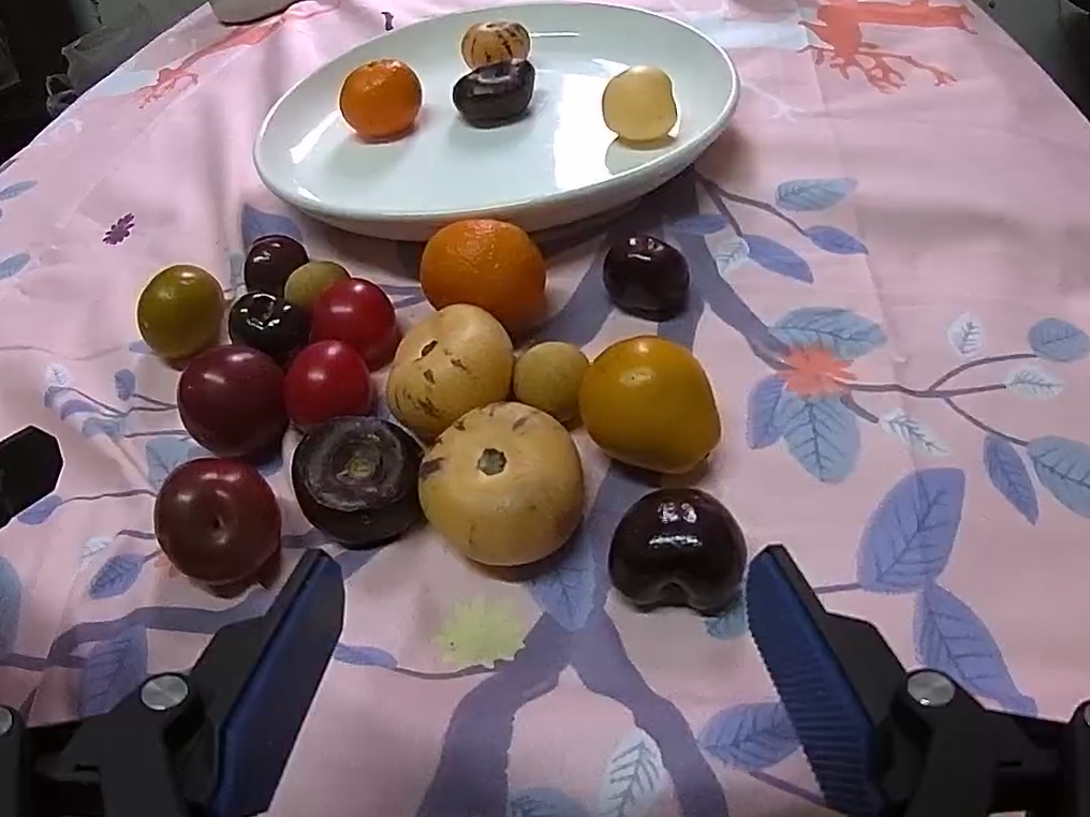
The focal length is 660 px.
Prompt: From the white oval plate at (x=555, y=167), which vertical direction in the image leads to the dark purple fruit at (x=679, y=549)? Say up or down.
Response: down

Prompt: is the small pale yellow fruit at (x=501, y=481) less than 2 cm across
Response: nope

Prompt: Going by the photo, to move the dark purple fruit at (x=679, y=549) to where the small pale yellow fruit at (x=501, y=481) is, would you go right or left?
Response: left

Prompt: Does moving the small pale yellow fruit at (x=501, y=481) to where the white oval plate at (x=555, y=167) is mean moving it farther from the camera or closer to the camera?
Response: farther

